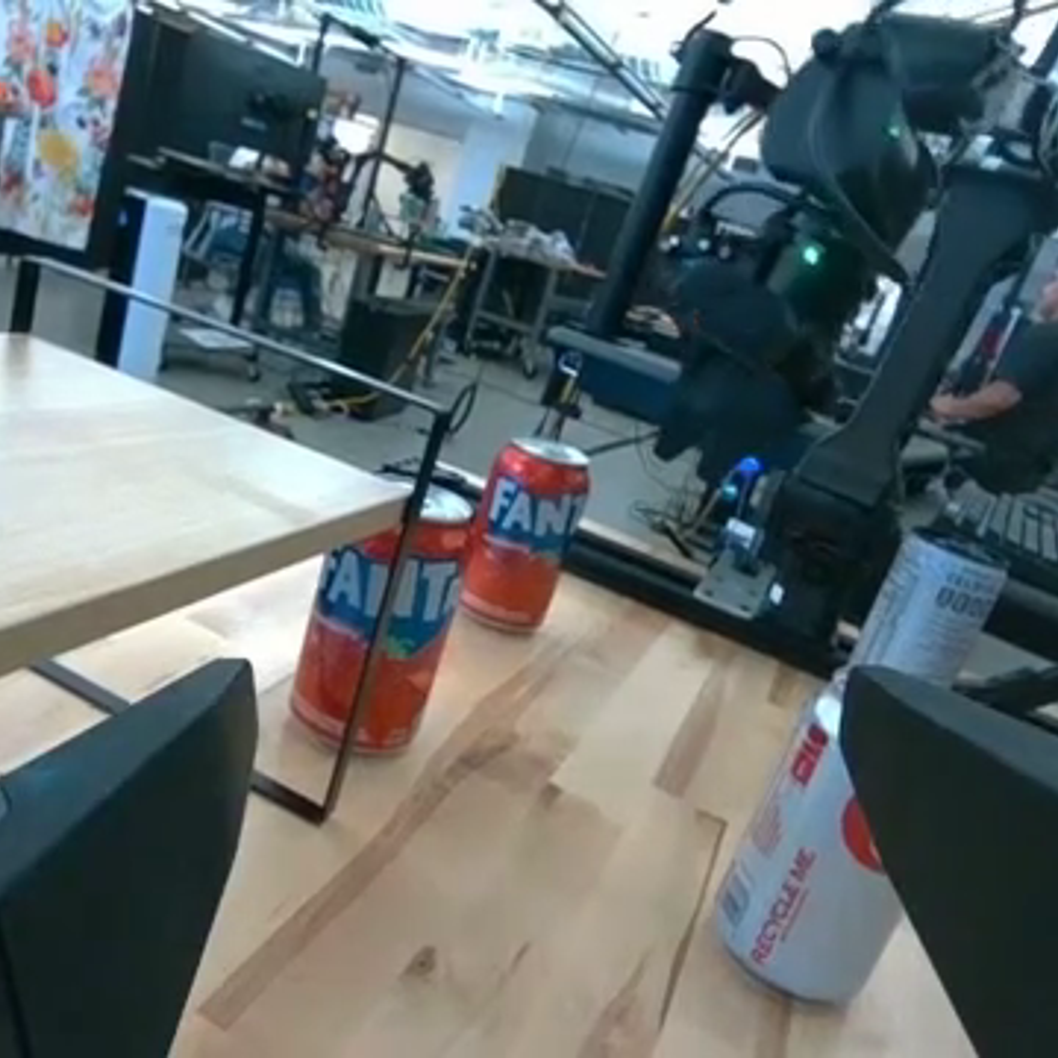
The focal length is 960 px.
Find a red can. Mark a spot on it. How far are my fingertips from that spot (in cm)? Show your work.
Where the fingertips would meet: at (555, 705), depth ≈ 11.0 cm
Red can: at (539, 471), depth ≈ 60.5 cm
Forward = object depth - fingertip depth = 60.5 - 11.0 = 49.5 cm
Right of the fingertips ≈ 3.6 cm
Down from the fingertips ≈ -6.1 cm
Total distance = sqrt(forward^2 + right^2 + down^2) = sqrt(49.5^2 + 3.6^2 + (-6.1)^2) = 50.0 cm
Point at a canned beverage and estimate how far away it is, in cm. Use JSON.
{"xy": [806, 915], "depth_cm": 36.5}
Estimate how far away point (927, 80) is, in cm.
49.4
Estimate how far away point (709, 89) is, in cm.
115.6
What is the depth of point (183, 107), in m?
3.544
